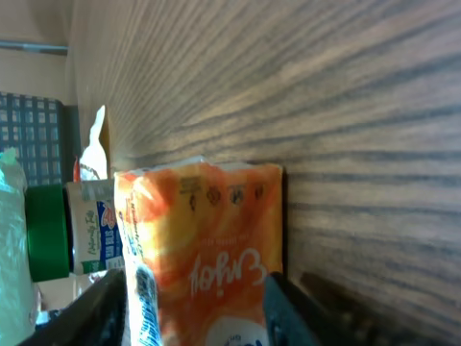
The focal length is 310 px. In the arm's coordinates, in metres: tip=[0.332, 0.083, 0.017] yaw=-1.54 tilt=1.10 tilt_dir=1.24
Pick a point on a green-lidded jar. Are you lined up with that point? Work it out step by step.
Green-lidded jar: at (71, 225)
Going straight down, the gripper lands at: (197, 286)
Error right in the image ~ -0.126 m
Error up in the image ~ -0.010 m, after correcting for the viewing angle (in raw pixels, the point is above the landing spot)
Image right, in the arm's axes = (cos(yaw), sin(yaw)) = (cos(-1.54), sin(-1.54)) = (0.031, -1.000)
Image up, in the arm's axes = (-sin(yaw), cos(yaw)) = (1.000, 0.031)
Move = error right * image right + error up * image up = -0.126 * (0.031, -1.000) + (-0.010) * (1.000, 0.031) = (-0.014, 0.126) m
New position = tip + move = (0.332, 0.083) + (-0.014, 0.126) = (0.318, 0.209) m
Length of the move = sqrt((-0.014)**2 + 0.126**2) = 0.127 m
Lined up (within 0.02 m)? 0.127 >= 0.02, so no
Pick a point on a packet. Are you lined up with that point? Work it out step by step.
Packet: at (199, 210)
Going straight down, the gripper lands at: (197, 286)
Error right in the image ~ 0.011 m
Error up in the image ~ 0.026 m
Image right, in the arm's axes = (cos(yaw), sin(yaw)) = (cos(-1.54), sin(-1.54)) = (0.031, -1.000)
Image up, in the arm's axes = (-sin(yaw), cos(yaw)) = (1.000, 0.031)
Move = error right * image right + error up * image up = 0.011 * (0.031, -1.000) + 0.026 * (1.000, 0.031) = (0.026, -0.010) m
New position = tip + move = (0.332, 0.083) + (0.026, -0.010) = (0.358, 0.073) m
Length of the move = sqrt(0.026**2 + (-0.010)**2) = 0.028 m
Lined up (within 0.02 m)? 0.028 >= 0.02, so no
